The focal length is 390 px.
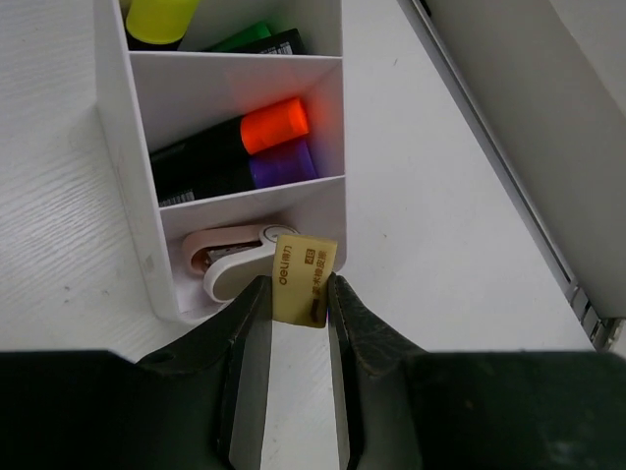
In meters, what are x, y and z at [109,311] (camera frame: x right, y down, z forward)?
(-0.113, 0.042, 0.211)

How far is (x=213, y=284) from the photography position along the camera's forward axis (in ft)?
0.65

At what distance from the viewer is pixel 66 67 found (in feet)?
0.73

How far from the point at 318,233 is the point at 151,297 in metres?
0.10

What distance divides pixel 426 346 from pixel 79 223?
27.0 cm

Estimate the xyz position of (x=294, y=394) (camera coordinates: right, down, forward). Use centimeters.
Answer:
(-1.3, 10.7, 25.6)

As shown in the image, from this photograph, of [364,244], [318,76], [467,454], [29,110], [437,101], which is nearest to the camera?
[467,454]

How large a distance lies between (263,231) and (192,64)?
0.349 ft

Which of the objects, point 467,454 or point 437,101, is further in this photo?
point 437,101

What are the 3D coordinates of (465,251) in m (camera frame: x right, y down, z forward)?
(0.146, 0.016, 0.368)

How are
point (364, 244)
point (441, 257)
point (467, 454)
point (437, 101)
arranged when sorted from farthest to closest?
point (437, 101) → point (441, 257) → point (364, 244) → point (467, 454)

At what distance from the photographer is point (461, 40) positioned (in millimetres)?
443

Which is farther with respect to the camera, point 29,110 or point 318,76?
point 29,110

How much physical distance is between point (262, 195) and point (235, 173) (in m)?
0.04

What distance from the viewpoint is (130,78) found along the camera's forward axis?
0.13 metres

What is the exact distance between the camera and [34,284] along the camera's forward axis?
197mm

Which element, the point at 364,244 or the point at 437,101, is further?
the point at 437,101

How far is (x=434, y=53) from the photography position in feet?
1.36

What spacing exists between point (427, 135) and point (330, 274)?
277 millimetres

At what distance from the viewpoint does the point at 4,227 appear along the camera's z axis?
0.20 m

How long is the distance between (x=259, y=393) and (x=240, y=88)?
0.429 feet

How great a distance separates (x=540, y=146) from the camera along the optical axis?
0.45 m

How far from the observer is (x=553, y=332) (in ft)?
1.37
